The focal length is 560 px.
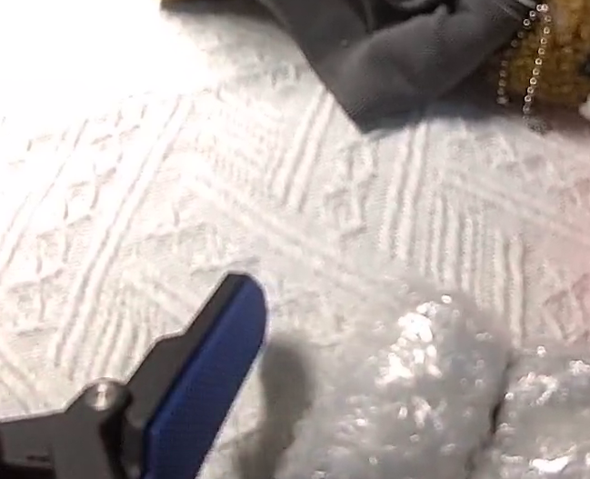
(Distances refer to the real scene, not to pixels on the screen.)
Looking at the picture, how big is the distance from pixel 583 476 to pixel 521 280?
0.226 ft

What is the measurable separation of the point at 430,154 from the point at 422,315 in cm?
7.3

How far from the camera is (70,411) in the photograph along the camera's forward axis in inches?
3.21

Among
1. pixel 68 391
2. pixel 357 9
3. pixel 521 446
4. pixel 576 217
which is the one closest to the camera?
pixel 521 446

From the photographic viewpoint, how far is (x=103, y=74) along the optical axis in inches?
7.04

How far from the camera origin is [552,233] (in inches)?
5.74

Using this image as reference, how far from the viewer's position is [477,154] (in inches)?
6.31

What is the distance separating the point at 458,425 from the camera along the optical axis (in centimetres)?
9.1

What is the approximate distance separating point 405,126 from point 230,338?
3.68 inches

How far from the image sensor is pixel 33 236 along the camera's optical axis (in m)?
0.147

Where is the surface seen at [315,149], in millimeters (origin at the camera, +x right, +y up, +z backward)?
(6, 26, -162)

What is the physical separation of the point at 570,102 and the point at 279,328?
0.114 metres

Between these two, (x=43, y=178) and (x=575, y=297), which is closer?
(x=575, y=297)

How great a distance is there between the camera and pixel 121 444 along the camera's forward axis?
79mm

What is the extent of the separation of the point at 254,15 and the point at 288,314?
0.115 metres

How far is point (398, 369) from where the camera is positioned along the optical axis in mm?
98

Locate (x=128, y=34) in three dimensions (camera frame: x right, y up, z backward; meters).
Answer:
(-0.065, 0.071, -0.189)

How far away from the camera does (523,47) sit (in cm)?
15.0

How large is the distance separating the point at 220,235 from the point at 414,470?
0.267 feet

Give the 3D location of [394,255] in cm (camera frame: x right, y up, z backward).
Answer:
(2.6, -0.4, -14.5)

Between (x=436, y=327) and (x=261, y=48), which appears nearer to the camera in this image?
(x=436, y=327)

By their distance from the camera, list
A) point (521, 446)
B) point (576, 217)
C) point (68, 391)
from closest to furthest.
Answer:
point (521, 446) → point (68, 391) → point (576, 217)

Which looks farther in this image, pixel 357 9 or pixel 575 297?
pixel 357 9
